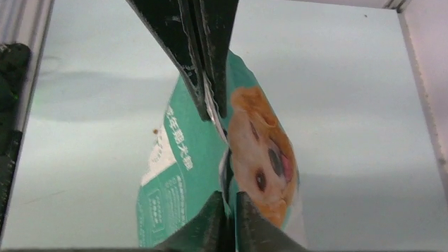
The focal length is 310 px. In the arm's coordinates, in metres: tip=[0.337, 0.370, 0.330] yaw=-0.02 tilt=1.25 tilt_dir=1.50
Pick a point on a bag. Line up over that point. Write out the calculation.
Bag: at (175, 175)
Where the gripper would land: (202, 250)
Offset right in the picture ≈ -0.030 m
Offset up in the picture ≈ 0.027 m
Picture right, in the arm's axes = (cos(yaw), sin(yaw)) = (cos(-0.02), sin(-0.02)) = (1.000, -0.020)
Picture up, in the arm's axes = (-sin(yaw), cos(yaw)) = (0.020, 1.000)
Move = offset right × picture right + offset up × picture up = -0.030 × (1.000, -0.020) + 0.027 × (0.020, 1.000) = (-0.029, 0.028) m
Goal = tip + move = (0.337, 0.370) + (-0.029, 0.028) = (0.308, 0.398) m
Distance to move = √((-0.029)² + 0.028²) = 0.040 m
Already lined up (within 0.02 m)? 0.040 ≥ 0.02, so no
